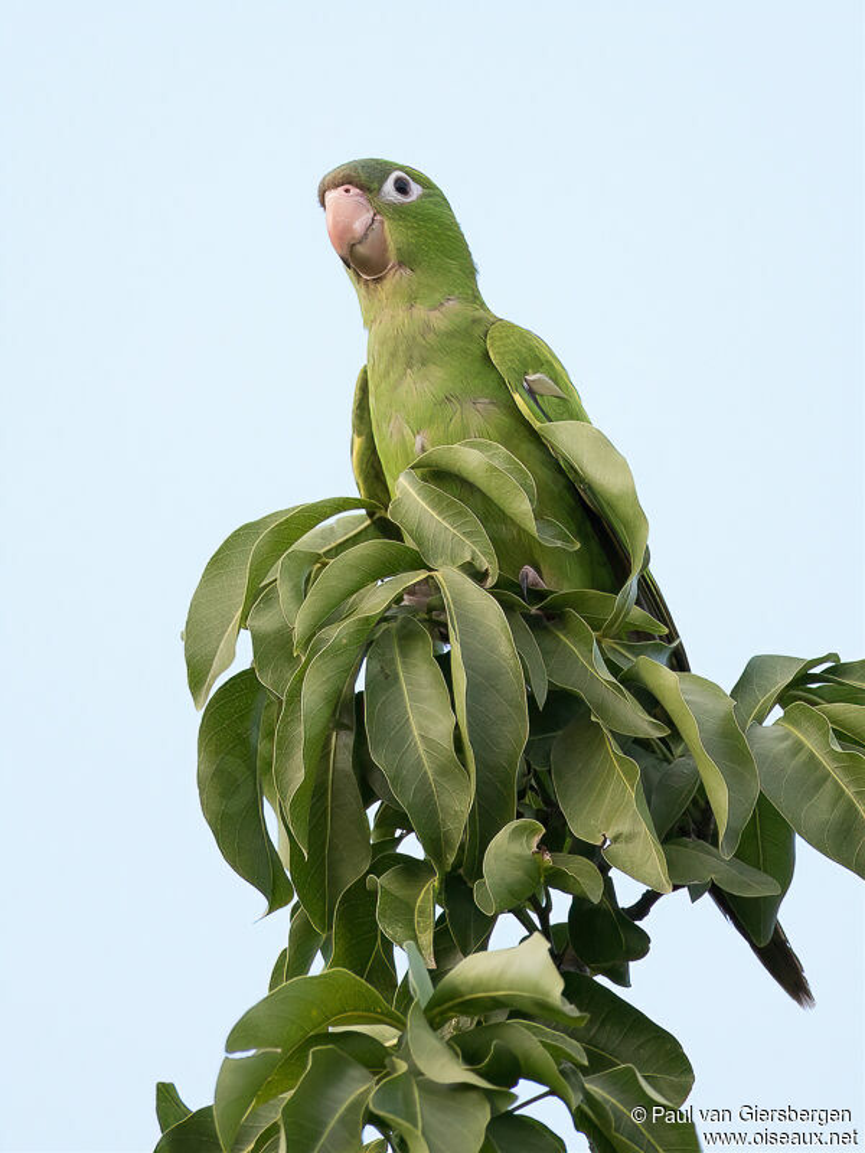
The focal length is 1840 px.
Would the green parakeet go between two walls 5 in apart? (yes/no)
yes
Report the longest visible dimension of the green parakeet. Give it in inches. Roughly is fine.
13 in
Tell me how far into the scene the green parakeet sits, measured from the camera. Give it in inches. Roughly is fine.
25 in
